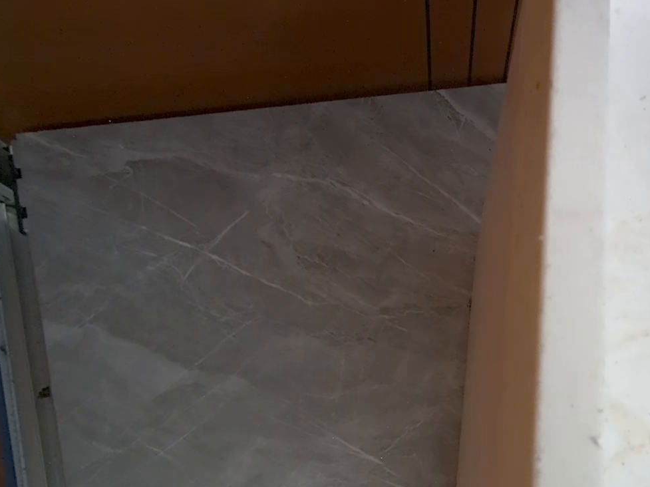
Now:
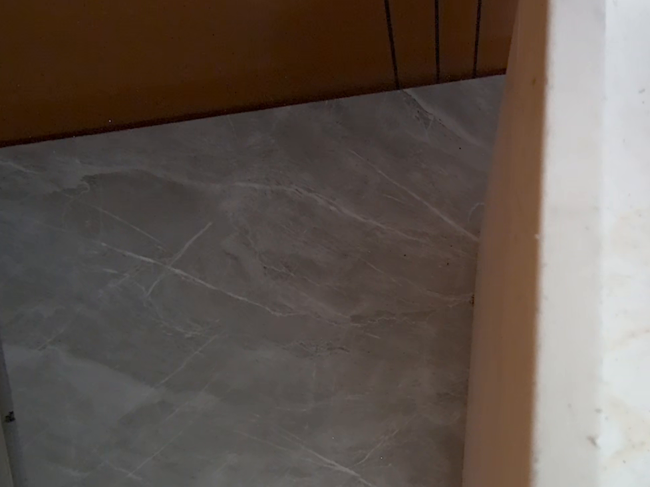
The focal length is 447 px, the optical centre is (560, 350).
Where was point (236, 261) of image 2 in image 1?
[271, 250]
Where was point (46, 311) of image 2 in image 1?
[86, 290]
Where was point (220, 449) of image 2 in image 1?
[249, 432]
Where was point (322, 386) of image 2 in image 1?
[350, 375]
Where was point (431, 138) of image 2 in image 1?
[462, 139]
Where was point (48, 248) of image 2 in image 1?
[90, 229]
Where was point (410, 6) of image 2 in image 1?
[449, 11]
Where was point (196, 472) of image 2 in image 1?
[225, 453]
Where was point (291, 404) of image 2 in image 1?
[319, 391]
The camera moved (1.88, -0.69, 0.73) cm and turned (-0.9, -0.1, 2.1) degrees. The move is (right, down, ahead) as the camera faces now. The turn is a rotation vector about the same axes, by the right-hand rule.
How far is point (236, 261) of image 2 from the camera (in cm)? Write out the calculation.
In image 1: (271, 250)
Lens distortion: small
Corrected for the turn = (271, 250) rotated by (0.9, 0.1, -2.1) degrees = (268, 253)
Shift in x = 268 - 236 = 32 px
Pixels from centre = 268 - 560 = -292 px
Depth = (focal length * move right - pixels from centre * move ahead) / shift = (447 * 1.88 - (-292) * 0.73) / 32 = (840.36 - (-213.16)) / 32 = 1053.52 / 32 = 32.9 cm
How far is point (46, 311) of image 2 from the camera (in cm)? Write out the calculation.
In image 1: (86, 290)
Lens distortion: small
Corrected for the turn = (86, 290) rotated by (0.9, 0.1, -2.1) degrees = (85, 300)
Shift in x = 85 - 46 = 39 px
Pixels from centre = 85 - 560 = -475 px
Depth = (focal length * move right - pixels from centre * move ahead) / shift = (447 * 1.88 - (-475) * 0.73) / 39 = (840.36 - (-346.75)) / 39 = 1187.11 / 39 = 30.4 cm
